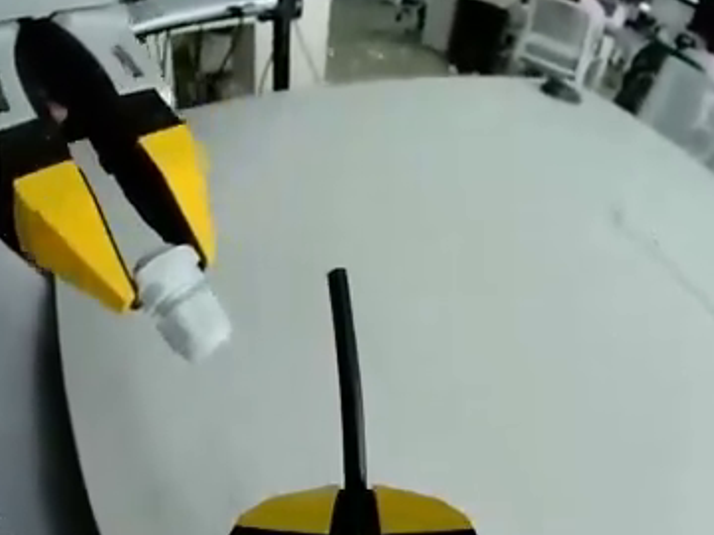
> I want to know how far pixel <260, 272> is from the camera.
321 millimeters
> What depth would a depth sensor at the camera report for pixel <629, 286>?
363 millimeters
> What is the distance between pixel <280, 6> and pixel <661, 371>, measured point to point?
737 millimeters
> For this image, determine the depth of pixel <540, 42>.
2376 millimeters
> Is pixel <661, 371> nearer to the camera than pixel <542, 205>, or the other way round?
pixel <661, 371>
